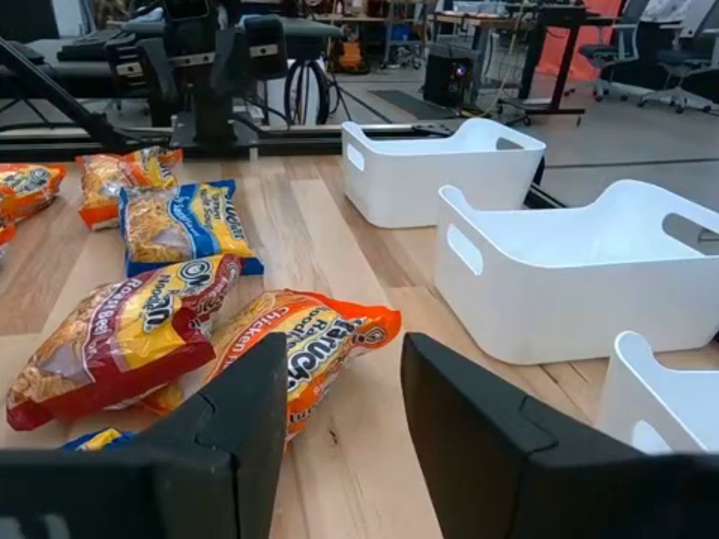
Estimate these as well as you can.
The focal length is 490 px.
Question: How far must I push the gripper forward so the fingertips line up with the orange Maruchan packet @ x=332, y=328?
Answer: roughly 14.3 centimetres

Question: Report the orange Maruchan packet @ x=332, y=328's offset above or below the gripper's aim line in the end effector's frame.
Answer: 6.6 centimetres down

